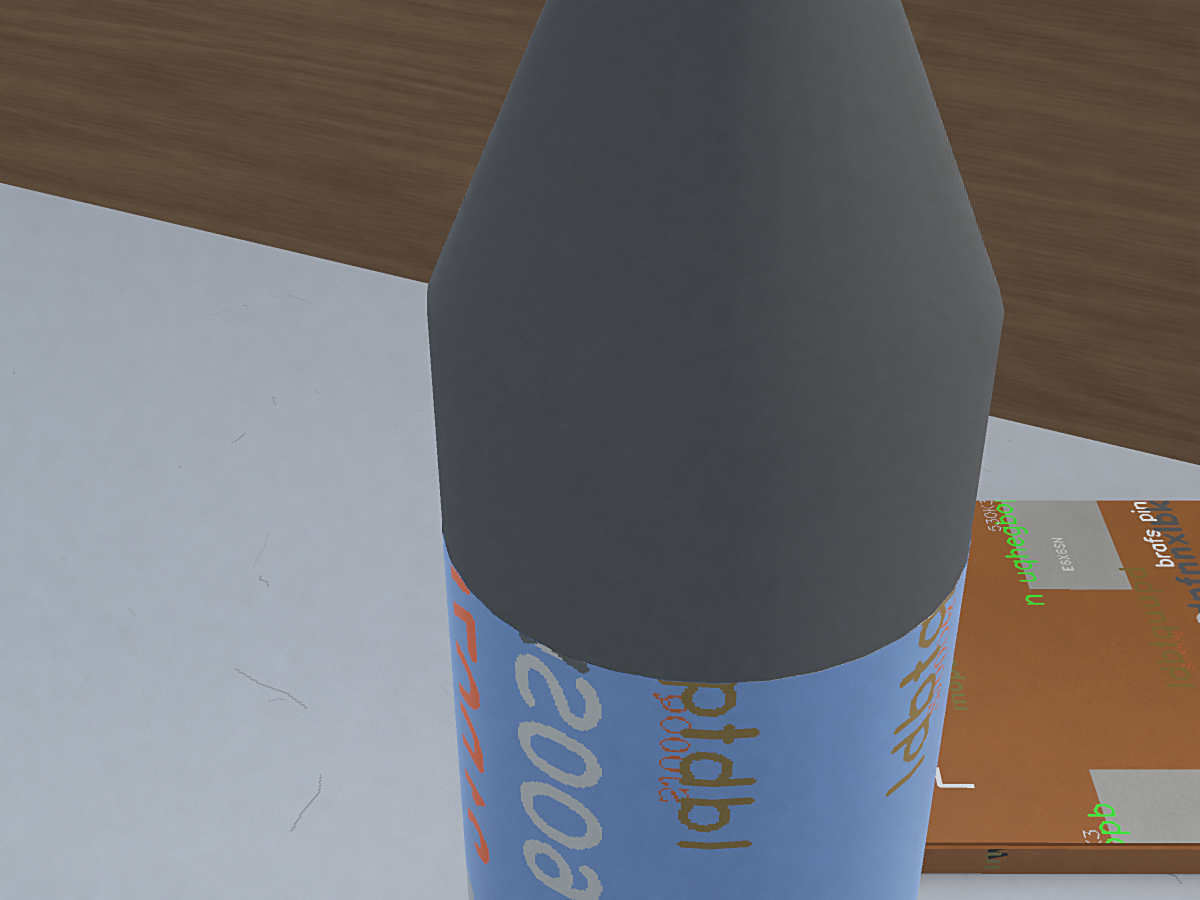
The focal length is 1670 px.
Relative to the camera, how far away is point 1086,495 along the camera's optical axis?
0.501 meters

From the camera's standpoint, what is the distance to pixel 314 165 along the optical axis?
1.009m

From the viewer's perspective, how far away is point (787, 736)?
0.217 m

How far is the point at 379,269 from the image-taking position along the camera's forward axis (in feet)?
3.375

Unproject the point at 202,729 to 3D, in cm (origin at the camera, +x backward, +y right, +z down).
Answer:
(-41.9, -10.0, 7.0)

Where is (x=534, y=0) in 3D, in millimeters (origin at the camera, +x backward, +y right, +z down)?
(-883, -35, -238)

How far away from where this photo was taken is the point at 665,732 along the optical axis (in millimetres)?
215

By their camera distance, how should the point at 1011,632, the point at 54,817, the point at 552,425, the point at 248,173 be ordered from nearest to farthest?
the point at 552,425
the point at 54,817
the point at 1011,632
the point at 248,173

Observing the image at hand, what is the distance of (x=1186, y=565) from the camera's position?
457 millimetres

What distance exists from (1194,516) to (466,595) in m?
0.312

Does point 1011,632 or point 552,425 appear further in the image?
point 1011,632

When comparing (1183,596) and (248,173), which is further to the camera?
(248,173)

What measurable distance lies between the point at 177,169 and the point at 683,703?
36.13 inches

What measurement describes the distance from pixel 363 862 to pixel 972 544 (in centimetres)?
19.2

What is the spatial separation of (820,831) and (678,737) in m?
0.029

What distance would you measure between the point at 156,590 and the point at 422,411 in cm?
11.3

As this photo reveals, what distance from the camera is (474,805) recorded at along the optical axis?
0.253m

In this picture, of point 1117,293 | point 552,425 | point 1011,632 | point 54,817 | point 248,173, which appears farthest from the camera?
point 248,173

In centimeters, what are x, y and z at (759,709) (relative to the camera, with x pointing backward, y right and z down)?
(-21.3, 2.0, 3.3)

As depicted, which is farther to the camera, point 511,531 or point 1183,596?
point 1183,596

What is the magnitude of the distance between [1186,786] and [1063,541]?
0.095m

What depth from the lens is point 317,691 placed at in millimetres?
430

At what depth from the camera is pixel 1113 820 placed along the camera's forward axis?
1.245 ft
